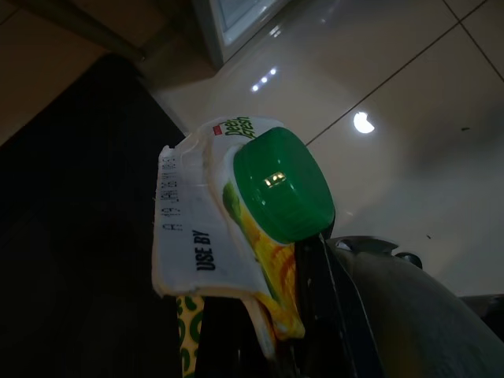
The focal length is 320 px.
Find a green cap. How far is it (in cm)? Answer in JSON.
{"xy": [282, 185], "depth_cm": 6.8}
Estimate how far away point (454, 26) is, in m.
0.640
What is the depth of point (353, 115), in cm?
66.3
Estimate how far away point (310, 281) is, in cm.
6.9
